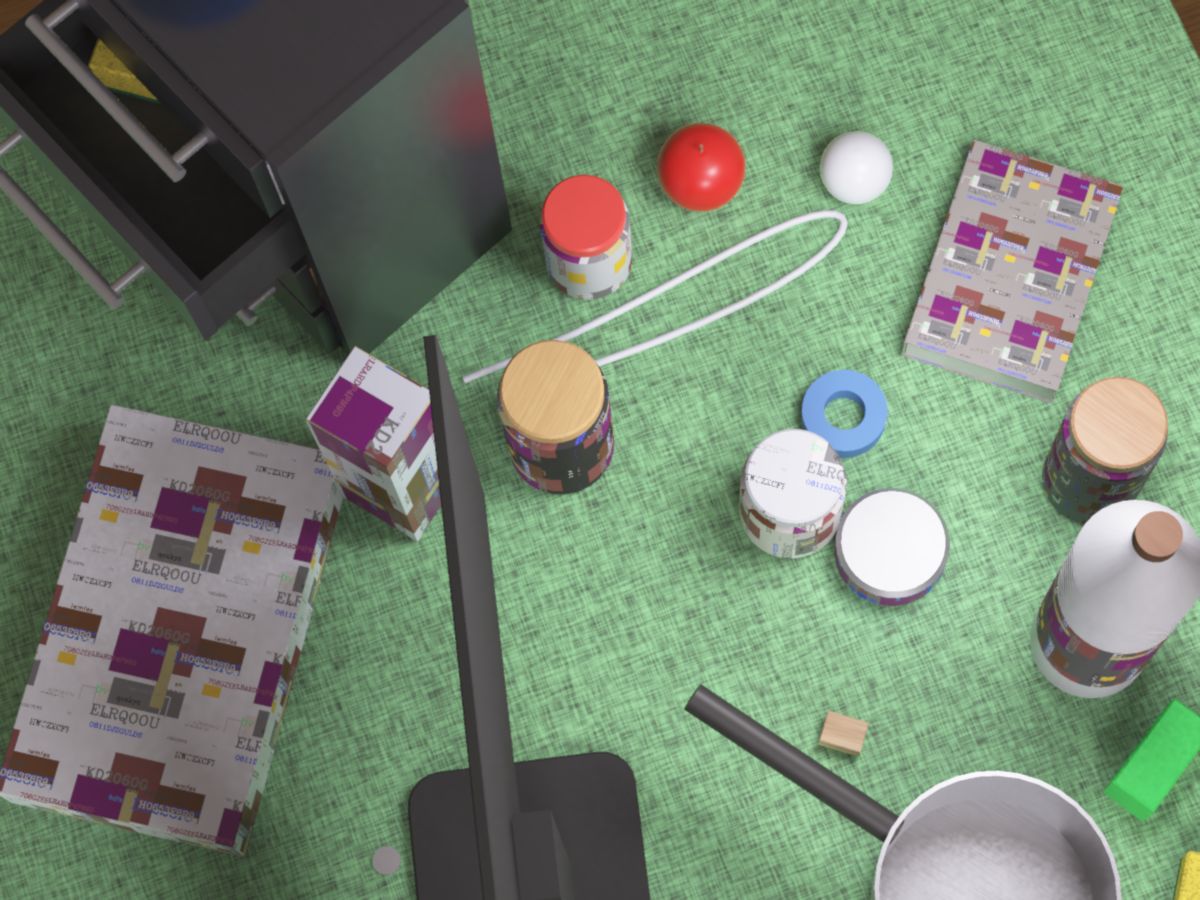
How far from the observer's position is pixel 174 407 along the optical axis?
2013mm

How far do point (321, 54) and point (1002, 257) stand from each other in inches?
23.48

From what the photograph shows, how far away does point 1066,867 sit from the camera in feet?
6.167

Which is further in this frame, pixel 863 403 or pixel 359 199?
pixel 863 403

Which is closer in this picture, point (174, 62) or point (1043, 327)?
point (174, 62)

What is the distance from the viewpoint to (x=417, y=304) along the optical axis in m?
2.014

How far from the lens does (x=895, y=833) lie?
5.913ft

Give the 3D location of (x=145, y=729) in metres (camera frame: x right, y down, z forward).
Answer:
(-0.332, 0.204, 1.886)

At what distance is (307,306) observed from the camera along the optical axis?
1.904m

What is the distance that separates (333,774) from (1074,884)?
551 mm

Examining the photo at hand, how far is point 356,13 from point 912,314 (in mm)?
555

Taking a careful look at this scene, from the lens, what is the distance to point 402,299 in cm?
198.2

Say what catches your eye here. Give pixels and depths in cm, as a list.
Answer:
- ball (856, 167): 199.0 cm

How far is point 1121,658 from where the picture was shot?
5.855 ft

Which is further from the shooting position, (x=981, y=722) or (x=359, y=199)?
(x=981, y=722)

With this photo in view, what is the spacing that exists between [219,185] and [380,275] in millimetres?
142

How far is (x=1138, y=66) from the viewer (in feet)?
6.773

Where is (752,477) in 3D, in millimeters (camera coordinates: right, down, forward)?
(111, 20, 1876)
